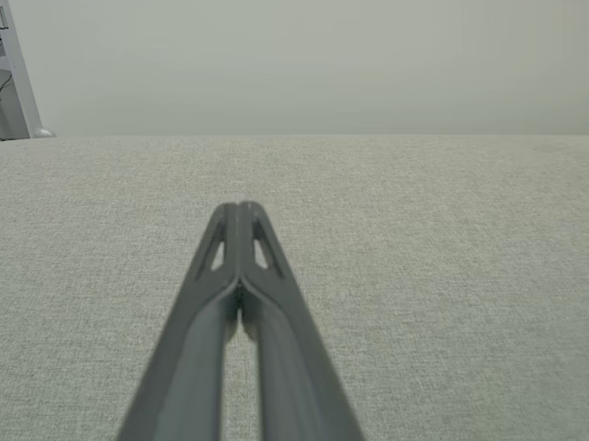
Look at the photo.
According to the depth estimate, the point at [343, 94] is 68.1 centimetres from the camera.
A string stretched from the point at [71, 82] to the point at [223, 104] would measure 26.5 centimetres.
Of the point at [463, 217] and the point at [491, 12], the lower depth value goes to the point at [463, 217].
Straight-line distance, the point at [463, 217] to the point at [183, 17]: 48.5 centimetres.
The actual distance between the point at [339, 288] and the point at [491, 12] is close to 53.6 centimetres.
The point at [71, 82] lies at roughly 64.6 centimetres from the camera.
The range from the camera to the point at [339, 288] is 28.3 centimetres.
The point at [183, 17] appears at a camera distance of 59.1 centimetres.
